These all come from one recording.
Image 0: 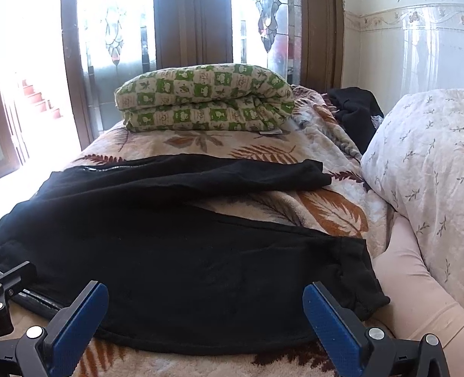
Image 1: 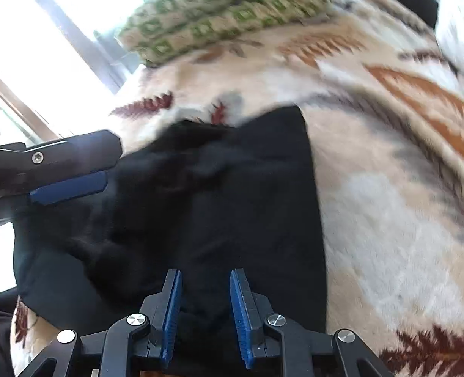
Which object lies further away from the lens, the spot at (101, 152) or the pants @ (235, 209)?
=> Farther: the pants @ (235, 209)
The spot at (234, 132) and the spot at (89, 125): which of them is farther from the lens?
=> The spot at (89, 125) sits farther back.
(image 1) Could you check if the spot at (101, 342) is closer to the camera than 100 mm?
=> yes
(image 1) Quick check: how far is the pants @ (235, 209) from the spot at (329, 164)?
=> The distance is about 83 mm.
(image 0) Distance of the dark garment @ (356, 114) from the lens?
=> Maybe 503 mm.
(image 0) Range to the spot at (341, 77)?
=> Around 1058 mm.
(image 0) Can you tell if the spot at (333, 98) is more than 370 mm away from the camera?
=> yes
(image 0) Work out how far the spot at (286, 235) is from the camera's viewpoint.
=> Estimated at 274 mm.
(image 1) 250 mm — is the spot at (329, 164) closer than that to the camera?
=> yes
